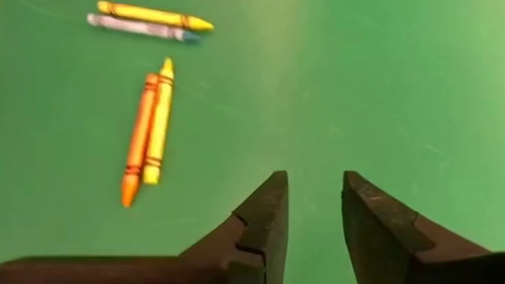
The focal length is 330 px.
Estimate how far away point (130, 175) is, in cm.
20.6
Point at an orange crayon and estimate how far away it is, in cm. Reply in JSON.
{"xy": [146, 107], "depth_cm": 22.4}
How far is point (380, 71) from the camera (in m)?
0.242
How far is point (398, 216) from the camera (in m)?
0.075
